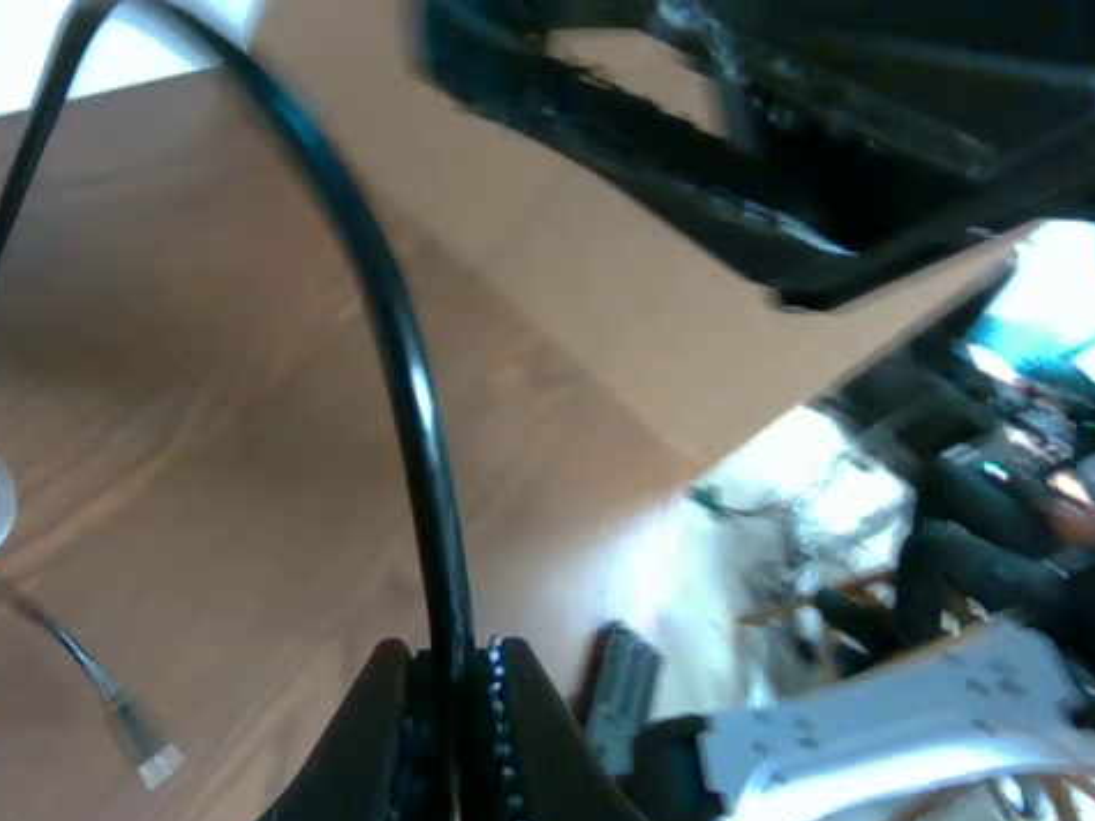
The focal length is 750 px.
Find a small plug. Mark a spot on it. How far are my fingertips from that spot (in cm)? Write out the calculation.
Where the fingertips would meet: pixel (447, 681), depth: about 9.5 cm
Small plug: pixel (160, 759), depth: about 44.5 cm
Forward = object depth - fingertip depth = 44.5 - 9.5 = 35.0 cm
Right of the fingertips: about -17.5 cm
Down from the fingertips: about 17.2 cm
Total distance = sqrt(forward^2 + right^2 + down^2) = sqrt(35.0^2 + (-17.5)^2 + 17.2^2) = 42.7 cm
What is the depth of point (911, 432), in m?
3.077
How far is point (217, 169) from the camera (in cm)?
81.1
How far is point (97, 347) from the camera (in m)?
0.591
